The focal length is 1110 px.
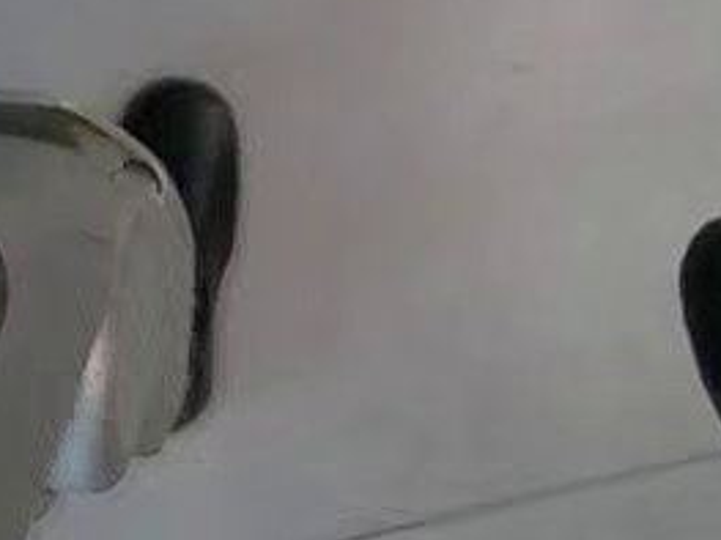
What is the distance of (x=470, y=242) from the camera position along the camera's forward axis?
62.6 centimetres

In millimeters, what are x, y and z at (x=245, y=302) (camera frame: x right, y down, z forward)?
(-65, 18, 622)

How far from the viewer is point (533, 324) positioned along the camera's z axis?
0.639 metres

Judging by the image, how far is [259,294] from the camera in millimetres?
623

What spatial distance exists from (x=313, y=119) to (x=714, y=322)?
514mm

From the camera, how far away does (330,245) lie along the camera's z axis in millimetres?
622

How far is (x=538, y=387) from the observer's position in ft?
2.131

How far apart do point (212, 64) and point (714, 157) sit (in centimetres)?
28.4

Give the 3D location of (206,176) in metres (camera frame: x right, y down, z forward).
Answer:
(-0.083, -0.051, 0.594)

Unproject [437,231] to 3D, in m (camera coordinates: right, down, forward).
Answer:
(0.042, -0.022, 0.625)

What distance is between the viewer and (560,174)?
624 mm

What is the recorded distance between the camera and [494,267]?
24.80 inches

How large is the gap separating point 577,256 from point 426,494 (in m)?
0.160

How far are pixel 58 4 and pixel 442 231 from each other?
0.246m

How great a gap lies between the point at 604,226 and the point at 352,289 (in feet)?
0.474

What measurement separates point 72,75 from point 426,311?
0.777 feet

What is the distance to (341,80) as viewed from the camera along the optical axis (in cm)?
60.4

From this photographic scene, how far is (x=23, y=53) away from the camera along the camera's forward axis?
580mm
